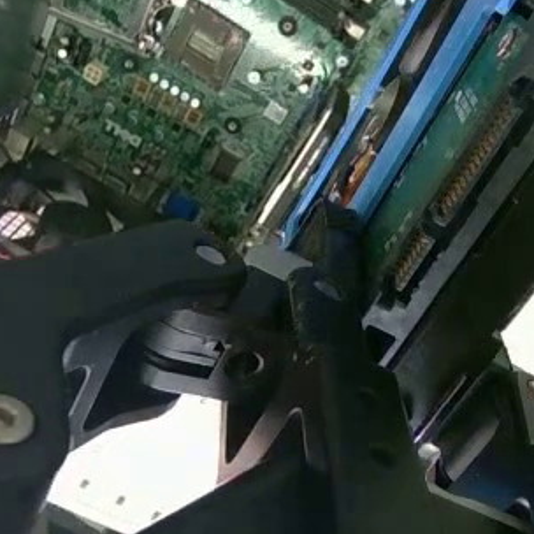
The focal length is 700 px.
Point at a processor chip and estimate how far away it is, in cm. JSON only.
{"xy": [208, 43], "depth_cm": 42.9}
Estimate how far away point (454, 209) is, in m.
0.120
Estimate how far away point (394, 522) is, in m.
0.073
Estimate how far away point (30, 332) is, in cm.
7.8
